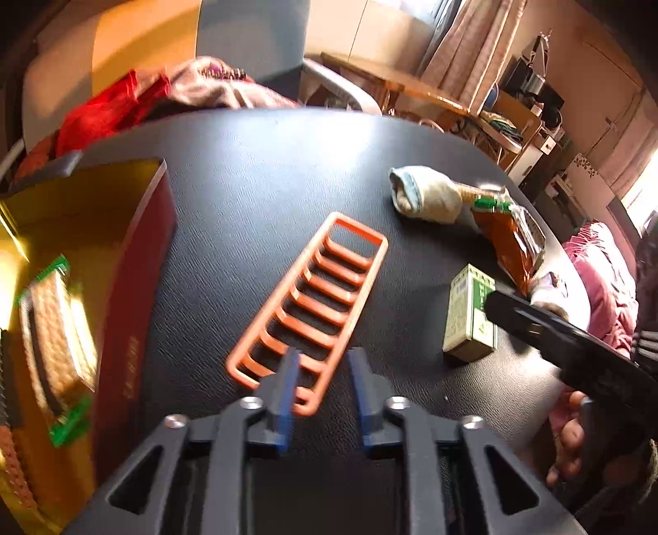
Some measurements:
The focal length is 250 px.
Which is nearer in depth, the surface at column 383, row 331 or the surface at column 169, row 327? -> The surface at column 169, row 327.
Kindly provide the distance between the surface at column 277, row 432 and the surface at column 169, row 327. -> 11.2 cm.
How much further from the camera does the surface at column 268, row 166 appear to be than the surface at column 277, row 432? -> 17.2 cm.
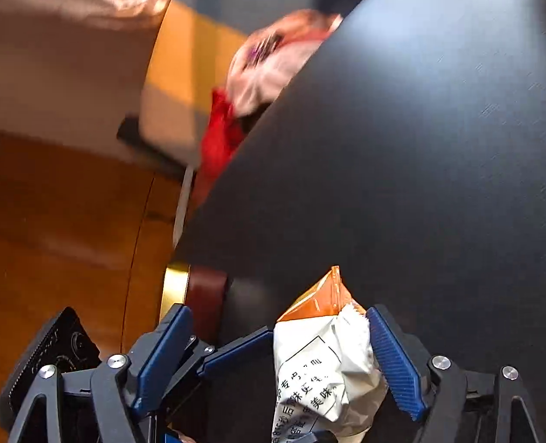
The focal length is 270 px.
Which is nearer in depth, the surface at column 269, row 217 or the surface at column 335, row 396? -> The surface at column 335, row 396.
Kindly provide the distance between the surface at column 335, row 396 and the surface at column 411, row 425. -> 5.0 cm.
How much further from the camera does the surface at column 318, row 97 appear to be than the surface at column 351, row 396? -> 16.9 cm.
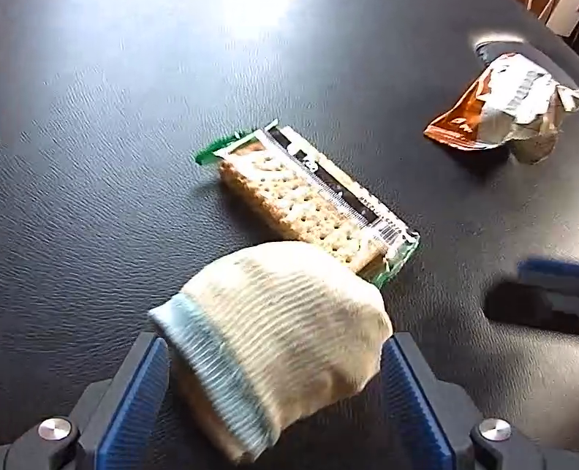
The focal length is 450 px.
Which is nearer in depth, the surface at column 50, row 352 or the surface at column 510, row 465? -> The surface at column 510, row 465.
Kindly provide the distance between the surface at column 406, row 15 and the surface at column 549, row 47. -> 24.1 cm.
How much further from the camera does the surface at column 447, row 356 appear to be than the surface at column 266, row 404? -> 6.1 cm.
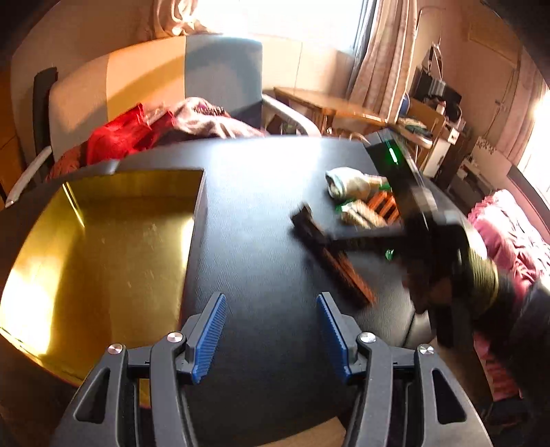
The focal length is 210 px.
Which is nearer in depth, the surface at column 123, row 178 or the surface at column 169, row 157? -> The surface at column 123, row 178.
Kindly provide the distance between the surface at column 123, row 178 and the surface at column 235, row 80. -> 82.1 cm.
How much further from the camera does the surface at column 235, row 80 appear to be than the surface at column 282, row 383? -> 59.8 cm.
